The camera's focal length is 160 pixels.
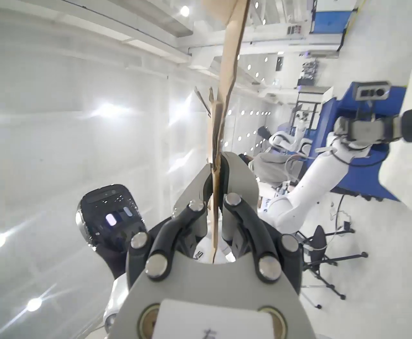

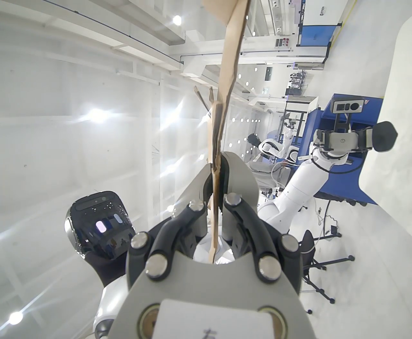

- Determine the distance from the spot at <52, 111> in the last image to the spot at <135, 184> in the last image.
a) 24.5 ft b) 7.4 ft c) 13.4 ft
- b) 7.4 ft
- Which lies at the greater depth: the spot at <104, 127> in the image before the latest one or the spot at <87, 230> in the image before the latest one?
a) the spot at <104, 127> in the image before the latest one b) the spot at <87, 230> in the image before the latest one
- a) the spot at <104, 127> in the image before the latest one
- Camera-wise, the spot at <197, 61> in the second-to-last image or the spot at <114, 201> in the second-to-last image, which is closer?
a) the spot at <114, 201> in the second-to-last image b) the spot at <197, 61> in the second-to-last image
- a) the spot at <114, 201> in the second-to-last image
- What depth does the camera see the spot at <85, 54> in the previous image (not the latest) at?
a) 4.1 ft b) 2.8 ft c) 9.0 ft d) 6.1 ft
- c) 9.0 ft
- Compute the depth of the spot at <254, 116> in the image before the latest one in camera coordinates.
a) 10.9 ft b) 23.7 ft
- b) 23.7 ft
